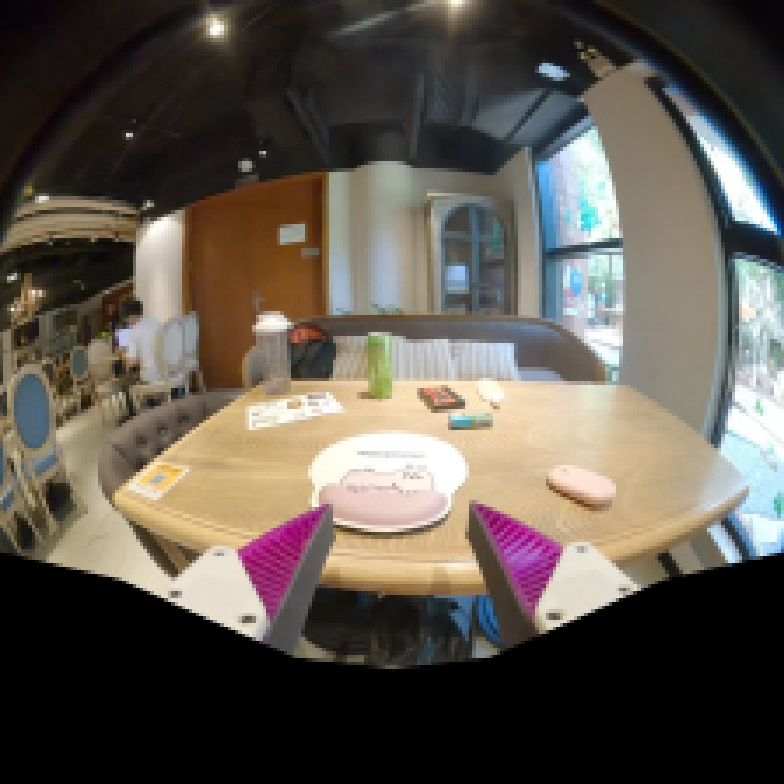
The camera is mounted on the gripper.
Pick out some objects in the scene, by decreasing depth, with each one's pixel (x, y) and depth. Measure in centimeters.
- blue upholstered chair: [190, 320]; 264.3 cm
- blue upholstered chair: [169, 348]; 217.0 cm
- striped cushion: [351, 351]; 173.6 cm
- black backpack: [313, 355]; 163.7 cm
- striped cushion: [411, 358]; 153.7 cm
- striped cushion: [474, 362]; 150.0 cm
- white plastic object: [271, 323]; 71.7 cm
- clear plastic bottle: [271, 330]; 71.3 cm
- white plastic object: [488, 390]; 70.3 cm
- green bottle: [379, 344]; 69.3 cm
- black and red box: [439, 400]; 66.5 cm
- yellow card: [159, 477]; 38.8 cm
- pink mouse pad: [379, 509]; 33.2 cm
- pink computer mouse: [589, 488]; 32.2 cm
- white plastic object: [218, 586]; 7.2 cm
- white plastic object: [582, 582]; 6.9 cm

